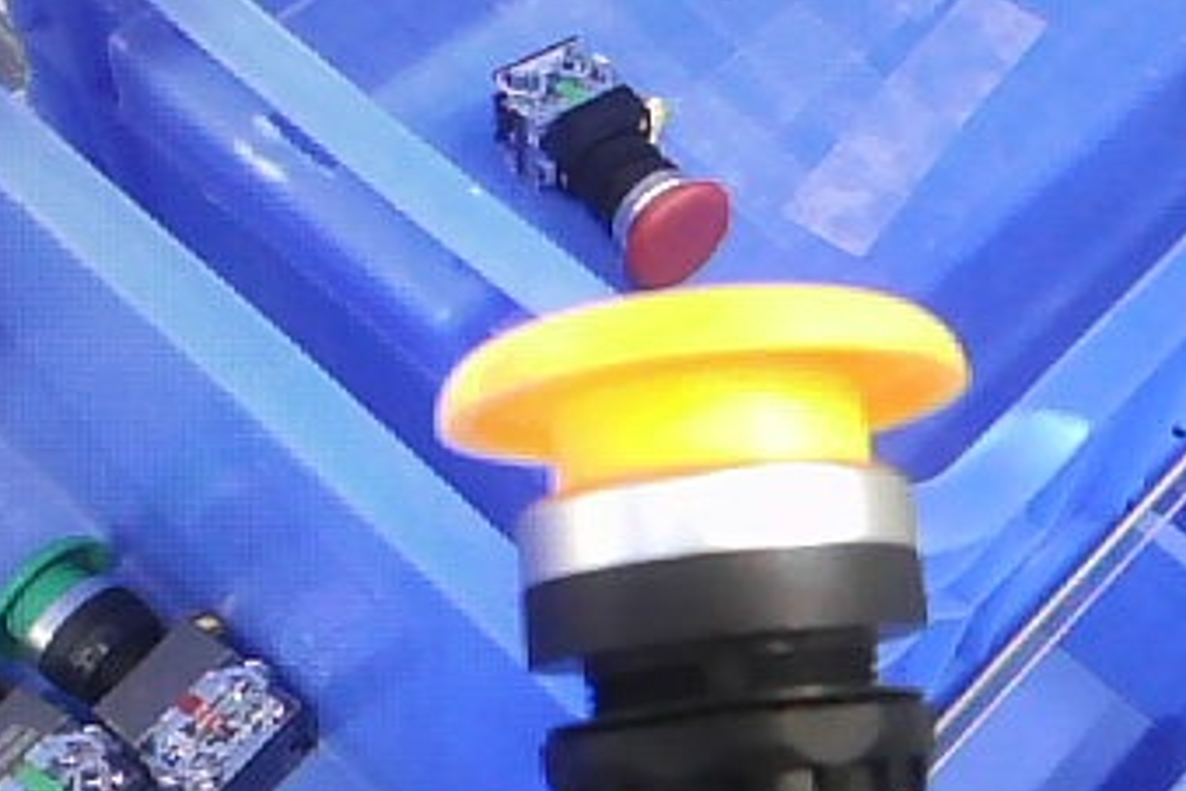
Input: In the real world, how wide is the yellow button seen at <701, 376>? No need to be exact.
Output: About 1 centimetre
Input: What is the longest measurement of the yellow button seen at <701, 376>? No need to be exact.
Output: About 3 centimetres
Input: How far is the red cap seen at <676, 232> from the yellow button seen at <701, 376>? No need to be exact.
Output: About 43 centimetres
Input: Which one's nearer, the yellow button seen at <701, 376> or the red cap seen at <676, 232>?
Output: The yellow button
